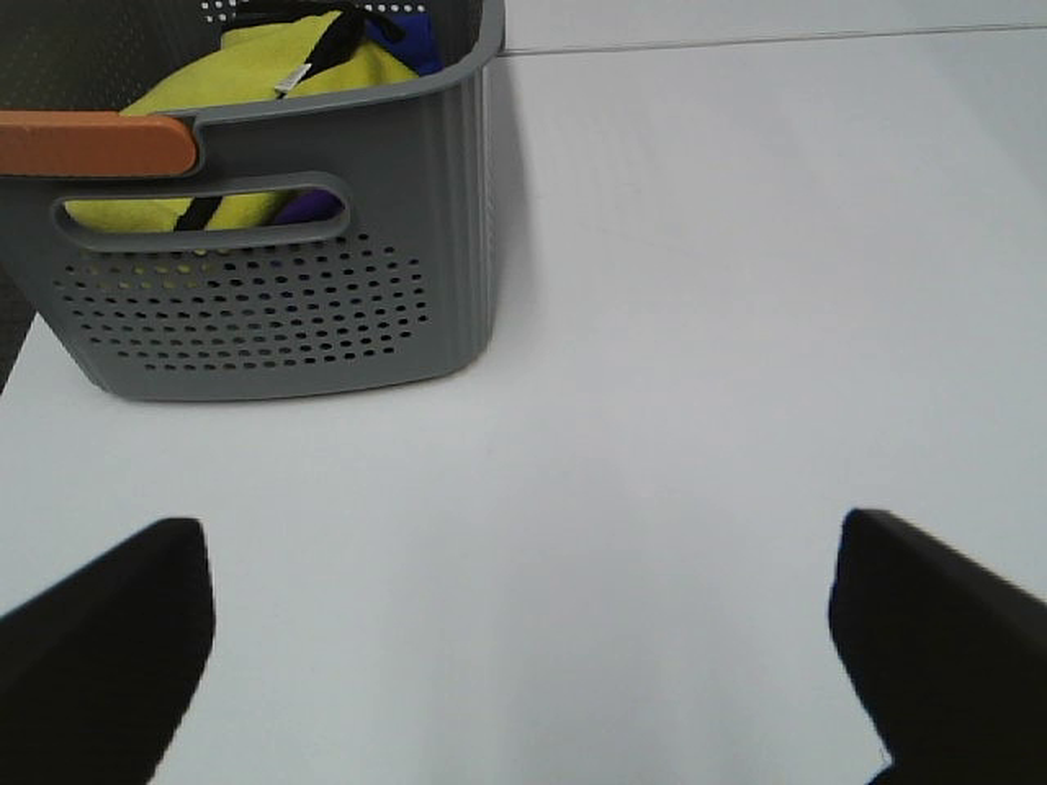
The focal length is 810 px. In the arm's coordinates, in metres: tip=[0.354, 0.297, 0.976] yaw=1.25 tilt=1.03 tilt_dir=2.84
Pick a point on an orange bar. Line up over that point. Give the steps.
Orange bar: at (97, 143)
Spot straight below the gripper: below the image
Gap right in the image ≈ -0.148 m
Gap up in the image ≈ 0.185 m
Image right, in the arm's axes = (cos(yaw), sin(yaw)) = (cos(1.25), sin(1.25)) = (0.315, 0.949)
Image up, in the arm's axes = (-sin(yaw), cos(yaw)) = (-0.949, 0.315)
Move = gap right × image right + gap up × image up = -0.148 × (0.315, 0.949) + 0.185 × (-0.949, 0.315) = (-0.222, -0.082) m
New position = tip + move = (0.354, 0.297) + (-0.222, -0.082) = (0.132, 0.215) m
Distance to move = √((-0.222)² + (-0.082)²) = 0.237 m
Lined up to begin with (within 0.02 m)? 0.237 ≥ 0.02, so no
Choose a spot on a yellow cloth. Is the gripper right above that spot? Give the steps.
Yellow cloth: at (278, 74)
Spot straight below the gripper: below the image
Gap right in the image ≈ -0.135 m
Gap up in the image ≈ 0.357 m
Image right, in the arm's axes = (cos(yaw), sin(yaw)) = (cos(1.25), sin(1.25)) = (0.315, 0.949)
Image up, in the arm's axes = (-sin(yaw), cos(yaw)) = (-0.949, 0.315)
Move = gap right × image right + gap up × image up = -0.135 × (0.315, 0.949) + 0.357 × (-0.949, 0.315) = (-0.381, -0.016) m
New position = tip + move = (0.354, 0.297) + (-0.381, -0.016) = (-0.027, 0.281) m
Distance to move = √((-0.381)² + (-0.016)²) = 0.381 m
Lined up (within 0.02 m)? 0.381 ≥ 0.02, so no
